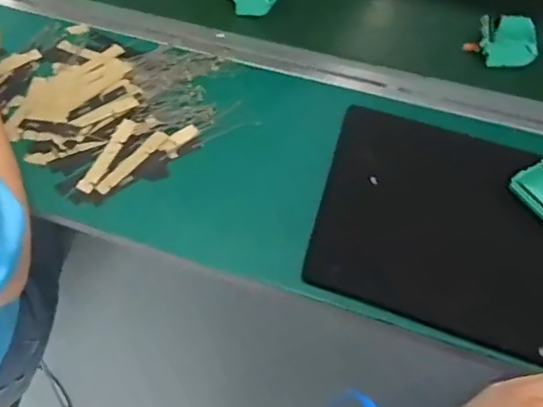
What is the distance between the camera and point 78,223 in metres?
0.60

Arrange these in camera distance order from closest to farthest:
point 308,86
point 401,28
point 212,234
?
point 212,234 < point 308,86 < point 401,28

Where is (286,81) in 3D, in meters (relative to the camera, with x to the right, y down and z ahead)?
(0.015, -0.158, 0.753)

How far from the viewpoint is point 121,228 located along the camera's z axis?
0.60m

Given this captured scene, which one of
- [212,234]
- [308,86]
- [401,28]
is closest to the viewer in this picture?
[212,234]

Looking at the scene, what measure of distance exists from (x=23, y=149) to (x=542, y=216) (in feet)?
1.82

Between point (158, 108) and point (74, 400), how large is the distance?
0.81 m

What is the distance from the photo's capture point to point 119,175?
24.84 inches

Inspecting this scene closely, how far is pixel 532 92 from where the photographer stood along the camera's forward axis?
83.1 centimetres

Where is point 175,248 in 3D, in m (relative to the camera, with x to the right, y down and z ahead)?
(-0.102, 0.046, 0.599)

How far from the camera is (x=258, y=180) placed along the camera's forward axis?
670mm

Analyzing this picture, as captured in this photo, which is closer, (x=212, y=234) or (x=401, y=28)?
(x=212, y=234)

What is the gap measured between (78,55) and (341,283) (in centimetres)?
43.8

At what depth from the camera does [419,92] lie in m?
0.80

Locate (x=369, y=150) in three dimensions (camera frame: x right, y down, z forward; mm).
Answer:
(104, -64, 698)

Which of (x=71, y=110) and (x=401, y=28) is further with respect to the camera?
(x=401, y=28)

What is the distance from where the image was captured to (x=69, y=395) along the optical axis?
1.20 metres

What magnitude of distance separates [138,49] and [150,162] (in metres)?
0.19

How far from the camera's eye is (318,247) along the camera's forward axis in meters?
0.62

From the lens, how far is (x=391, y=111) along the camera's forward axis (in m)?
0.74

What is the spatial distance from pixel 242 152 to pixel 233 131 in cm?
3.3

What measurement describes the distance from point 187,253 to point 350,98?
0.29 meters
